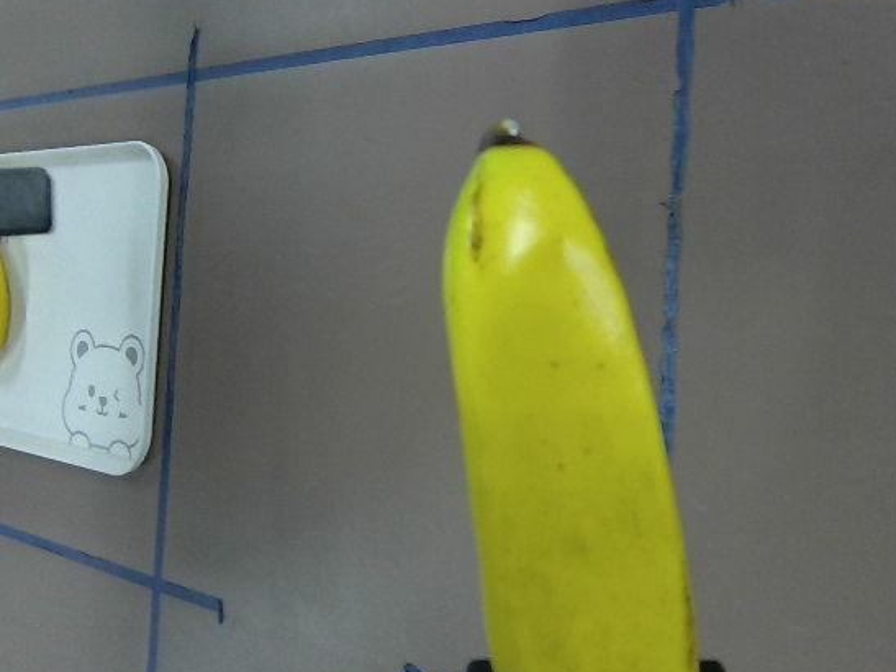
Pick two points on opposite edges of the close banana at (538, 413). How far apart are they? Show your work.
Physical size: about 3.3 cm
Edges: (461, 424), (652, 399)
Size in pixels = sqrt((652 - 461)^2 + (424 - 399)^2) = 193 px
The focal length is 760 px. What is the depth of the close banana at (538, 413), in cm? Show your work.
Distance = focal length * physical size / size in pixels = 760 * 3.3 / 193 = 13.0 cm
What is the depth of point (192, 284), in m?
0.59
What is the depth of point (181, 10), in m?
0.61
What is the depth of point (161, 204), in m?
0.60
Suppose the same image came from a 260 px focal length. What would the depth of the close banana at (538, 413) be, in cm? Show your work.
Distance = focal length * physical size / size in pixels = 260 * 3.3 / 193 = 4.4 cm
